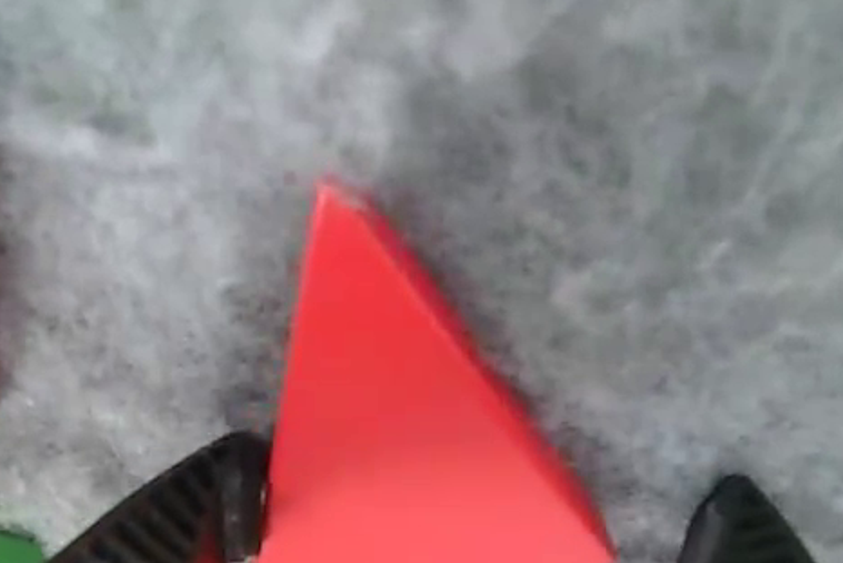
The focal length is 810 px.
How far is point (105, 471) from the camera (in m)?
0.12
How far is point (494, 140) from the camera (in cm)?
9.0
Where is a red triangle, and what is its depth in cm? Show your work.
Position in the image: (422, 507)
Endpoints: (276, 439), (581, 489)
Apparent span = sqrt((581 - 276)^2 + (489 - 439)^2) = 309 px
Actual span: about 4.3 cm
Distance = focal length * actual span / apparent span = 810 * 4.3 / 309 = 11.3 cm
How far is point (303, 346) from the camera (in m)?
0.10
